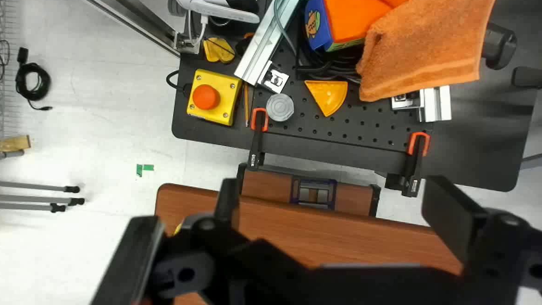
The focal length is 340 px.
The black pegboard bench located at (475, 148) — depth in millimetres?
Answer: 567
Looking at this photo, would you say the emergency-stop button located at (205, 97) is nearer to the camera than the spot at (27, 180)? (yes/no)
Answer: yes
For the spot at (385, 198) and the spot at (376, 130), whose distance to the camera is larger?
Answer: spot at (385, 198)
Guess how far the spot at (344, 63) is from the lens. Use millimetres.
Answer: 546
Estimate how far from the lens the spot at (95, 242) is. Use millimetres.
Answer: 1421
